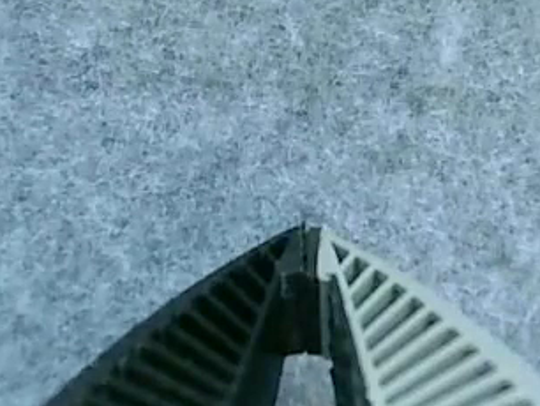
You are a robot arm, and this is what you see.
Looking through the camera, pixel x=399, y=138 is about 123 millimeters away.
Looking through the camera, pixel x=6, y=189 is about 127 millimeters away.
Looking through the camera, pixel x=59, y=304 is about 128 millimeters away.
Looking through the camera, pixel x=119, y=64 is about 125 millimeters away.
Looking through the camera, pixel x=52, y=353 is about 128 millimeters away.
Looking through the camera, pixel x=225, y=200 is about 125 millimeters away.
